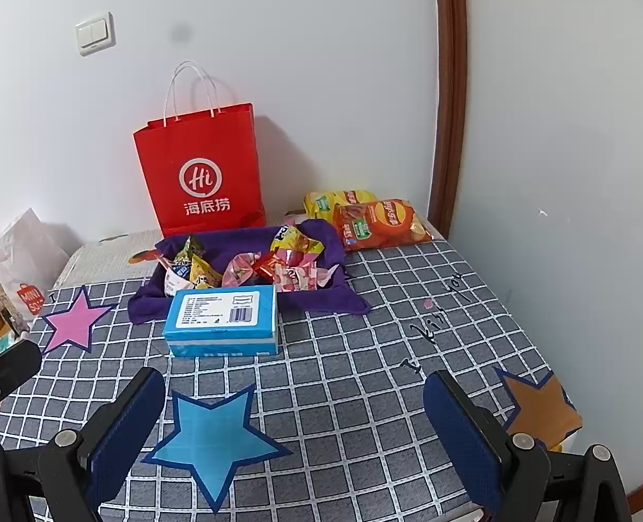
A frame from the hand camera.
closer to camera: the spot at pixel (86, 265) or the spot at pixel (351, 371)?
spot at pixel (351, 371)
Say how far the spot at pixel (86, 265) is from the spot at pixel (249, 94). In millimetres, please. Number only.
540
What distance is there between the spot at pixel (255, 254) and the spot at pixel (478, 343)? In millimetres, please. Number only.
391
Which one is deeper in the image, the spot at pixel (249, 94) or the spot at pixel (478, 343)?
spot at pixel (249, 94)
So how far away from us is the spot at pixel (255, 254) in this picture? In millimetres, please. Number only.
543
